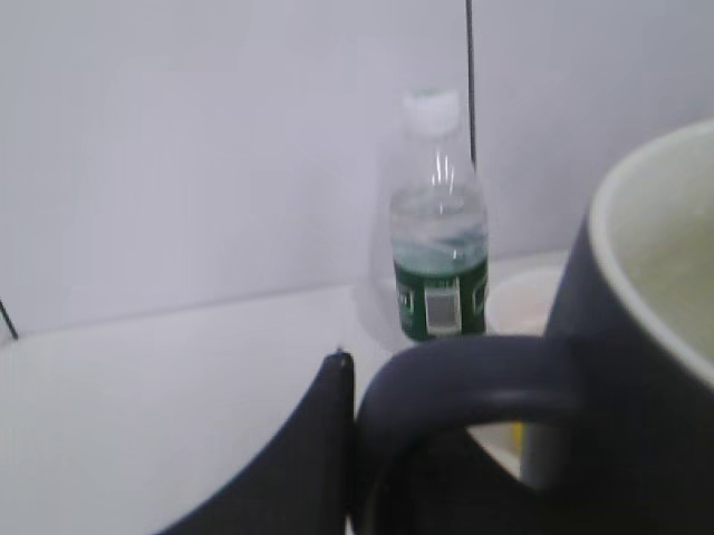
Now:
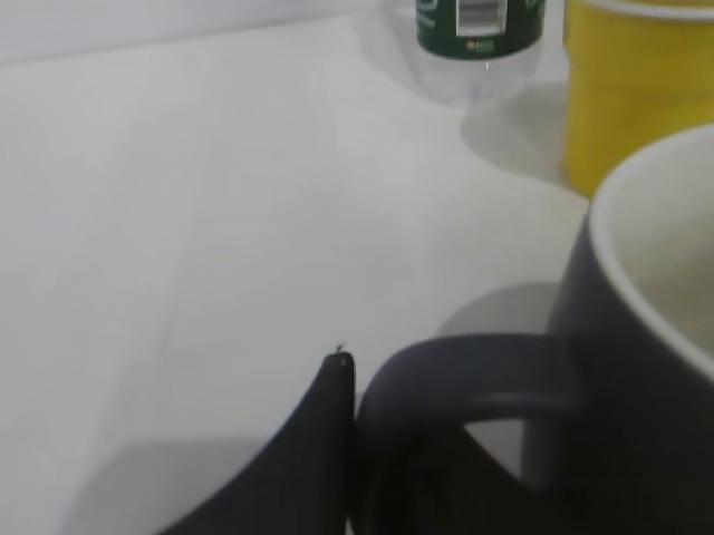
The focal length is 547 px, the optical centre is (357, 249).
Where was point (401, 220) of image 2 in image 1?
hidden
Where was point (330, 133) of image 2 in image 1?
hidden
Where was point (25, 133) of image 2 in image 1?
[100, 395]
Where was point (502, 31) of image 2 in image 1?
[459, 331]
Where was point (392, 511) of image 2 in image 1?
on the gripper
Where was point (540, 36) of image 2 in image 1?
[484, 330]
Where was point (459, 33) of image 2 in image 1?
[429, 331]
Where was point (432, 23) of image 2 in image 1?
[410, 322]
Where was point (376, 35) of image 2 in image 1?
[369, 304]
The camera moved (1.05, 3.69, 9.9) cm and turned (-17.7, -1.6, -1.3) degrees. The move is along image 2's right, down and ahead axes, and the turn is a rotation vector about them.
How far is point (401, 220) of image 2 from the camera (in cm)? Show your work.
Match in image 1: hidden, so can't triangulate
Depth ≈ 20.6 cm
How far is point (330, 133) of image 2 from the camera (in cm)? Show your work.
Match in image 1: hidden, so can't triangulate
Depth ≈ 25.4 cm
